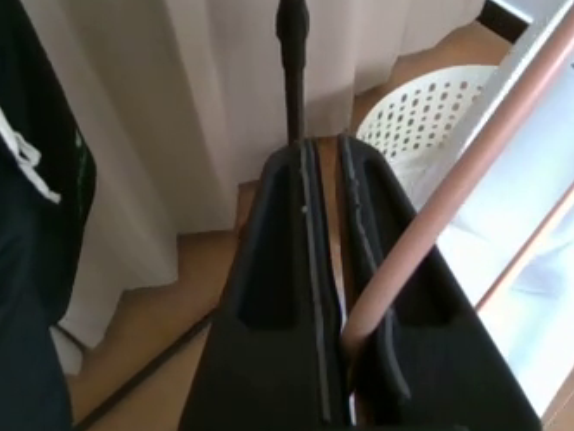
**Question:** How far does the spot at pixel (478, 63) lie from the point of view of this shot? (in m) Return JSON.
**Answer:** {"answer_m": 1.589}

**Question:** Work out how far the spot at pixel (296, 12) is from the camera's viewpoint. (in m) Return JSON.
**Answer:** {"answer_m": 0.555}

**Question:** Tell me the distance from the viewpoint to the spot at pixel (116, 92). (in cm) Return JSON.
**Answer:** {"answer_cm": 89.2}

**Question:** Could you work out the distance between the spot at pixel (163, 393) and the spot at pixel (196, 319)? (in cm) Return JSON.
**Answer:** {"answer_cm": 17.2}

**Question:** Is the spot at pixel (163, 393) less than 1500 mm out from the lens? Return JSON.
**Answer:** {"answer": true}

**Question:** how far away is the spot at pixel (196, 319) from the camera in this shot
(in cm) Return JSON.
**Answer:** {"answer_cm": 126.5}

